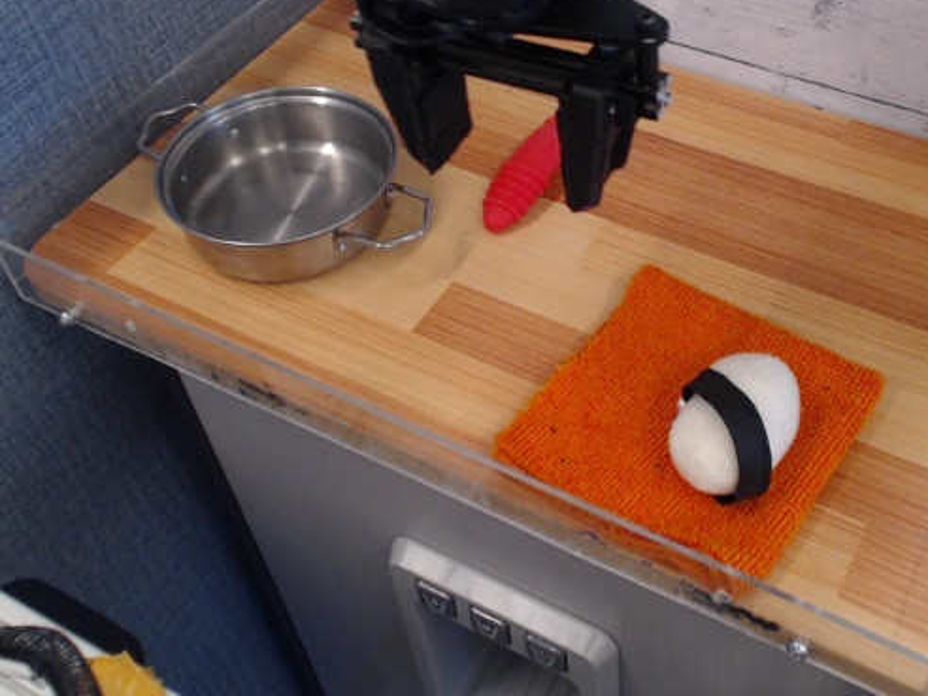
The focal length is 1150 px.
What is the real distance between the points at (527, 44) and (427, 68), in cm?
3.5
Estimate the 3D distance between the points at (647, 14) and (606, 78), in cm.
2.1
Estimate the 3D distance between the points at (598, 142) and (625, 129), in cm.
2.8
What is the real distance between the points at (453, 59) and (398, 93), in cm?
2.1
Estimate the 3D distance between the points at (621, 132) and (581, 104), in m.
0.037
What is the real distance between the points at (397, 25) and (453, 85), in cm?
3.4
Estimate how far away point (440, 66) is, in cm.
34.5
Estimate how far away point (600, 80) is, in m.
0.314
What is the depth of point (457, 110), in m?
0.373
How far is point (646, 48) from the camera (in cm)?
30.9
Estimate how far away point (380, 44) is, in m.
0.336
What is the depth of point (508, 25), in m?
0.312
